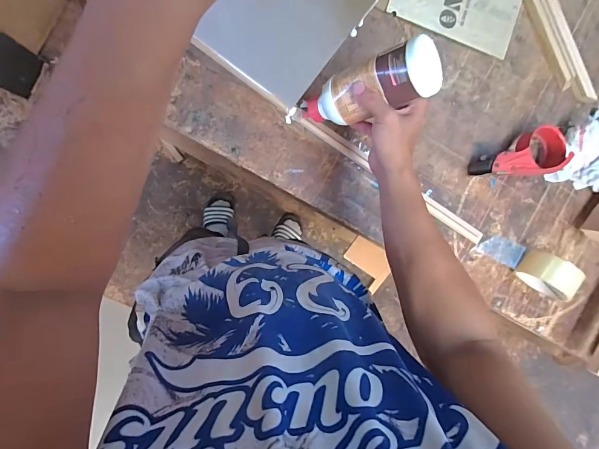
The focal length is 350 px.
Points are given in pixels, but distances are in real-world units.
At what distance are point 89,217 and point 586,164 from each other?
0.798 metres

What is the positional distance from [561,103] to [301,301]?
0.651 metres

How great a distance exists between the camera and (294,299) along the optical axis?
36.4cm

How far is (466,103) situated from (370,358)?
52.0 centimetres

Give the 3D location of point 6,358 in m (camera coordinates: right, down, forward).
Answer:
(-0.158, 0.072, 0.181)

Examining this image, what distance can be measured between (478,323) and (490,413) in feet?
0.282

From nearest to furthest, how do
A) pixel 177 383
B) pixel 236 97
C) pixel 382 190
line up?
pixel 177 383, pixel 382 190, pixel 236 97

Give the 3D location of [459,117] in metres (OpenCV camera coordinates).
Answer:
(0.282, -0.190, 0.634)

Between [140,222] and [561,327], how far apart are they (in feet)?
4.394

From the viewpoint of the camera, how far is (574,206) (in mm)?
705

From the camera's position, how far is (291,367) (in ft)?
0.941

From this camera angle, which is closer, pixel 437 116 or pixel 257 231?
pixel 437 116

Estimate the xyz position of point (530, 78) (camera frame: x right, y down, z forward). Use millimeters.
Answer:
(419, -266, 656)

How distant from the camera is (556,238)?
70.2cm

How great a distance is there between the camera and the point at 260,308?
13.62 inches

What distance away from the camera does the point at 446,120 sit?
0.630m

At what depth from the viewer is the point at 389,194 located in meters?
0.452

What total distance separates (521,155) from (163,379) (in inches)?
24.79

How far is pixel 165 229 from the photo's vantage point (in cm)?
140.3

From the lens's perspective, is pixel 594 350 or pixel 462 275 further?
pixel 594 350

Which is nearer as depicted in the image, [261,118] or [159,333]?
[159,333]

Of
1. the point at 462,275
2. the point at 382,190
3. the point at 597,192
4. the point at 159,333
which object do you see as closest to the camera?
the point at 159,333

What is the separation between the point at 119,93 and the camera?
17.2 cm
